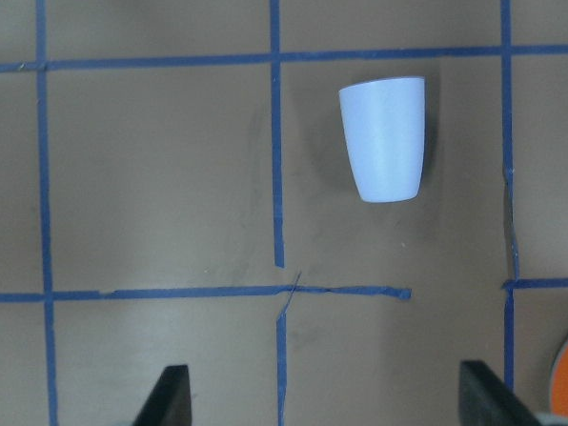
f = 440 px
dist point 530,192 to point 276,97 in cm? Roughly is fine. Reply in plain English. Point 530,192 and point 276,97 are 28 centimeters apart.
What is the direct line distance between point 201,99 and point 89,343 in cm? Roughly is fine. Reply in plain English. The direct distance between point 201,99 and point 89,343 works out to 28 centimeters.
How far from the camera would you say point 325,112 is in cm? Roughly is fine. Reply in plain English. The camera depth at point 325,112 is 46 centimeters.
Measure the straight-line distance from point 535,334 to point 334,348. Give it in cm. Roughly is fine. Reply in plain English. The distance from point 535,334 to point 334,348 is 21 centimeters.
